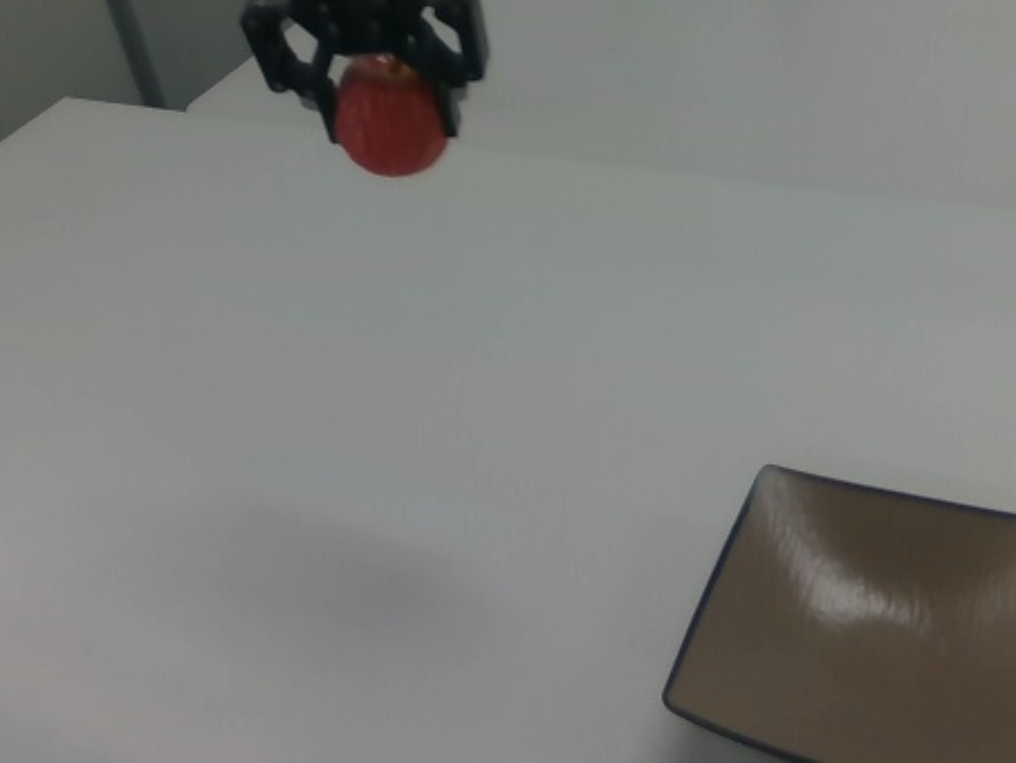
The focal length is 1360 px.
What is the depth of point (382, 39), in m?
0.794
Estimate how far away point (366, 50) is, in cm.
81.1
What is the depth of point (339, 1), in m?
0.757
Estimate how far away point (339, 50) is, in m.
0.813
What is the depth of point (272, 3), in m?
0.808
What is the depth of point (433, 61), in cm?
80.9
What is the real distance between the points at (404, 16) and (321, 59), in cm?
6.0
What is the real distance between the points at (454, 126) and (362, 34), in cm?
8.5
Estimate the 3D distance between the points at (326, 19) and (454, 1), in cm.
7.7
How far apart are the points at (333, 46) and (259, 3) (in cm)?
5.2
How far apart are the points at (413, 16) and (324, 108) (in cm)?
9.5
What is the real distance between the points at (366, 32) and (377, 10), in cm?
1.8
